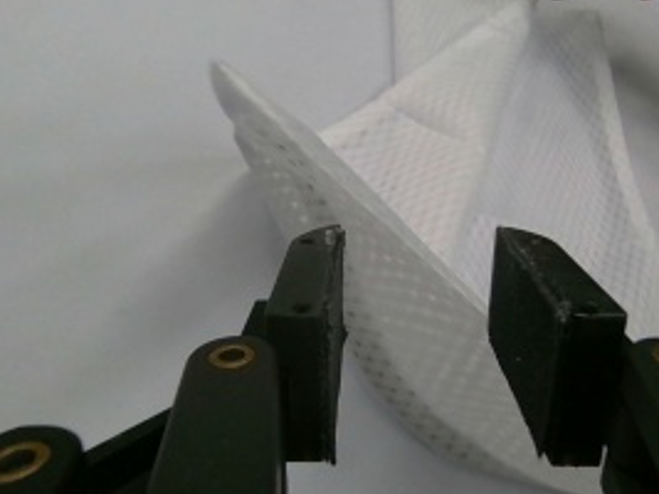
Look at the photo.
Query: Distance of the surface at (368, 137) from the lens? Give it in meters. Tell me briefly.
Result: 0.273 metres or so.
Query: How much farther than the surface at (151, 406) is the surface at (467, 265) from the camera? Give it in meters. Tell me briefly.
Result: 0.072 metres.
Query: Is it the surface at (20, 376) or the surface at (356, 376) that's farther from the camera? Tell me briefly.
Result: It's the surface at (356, 376).
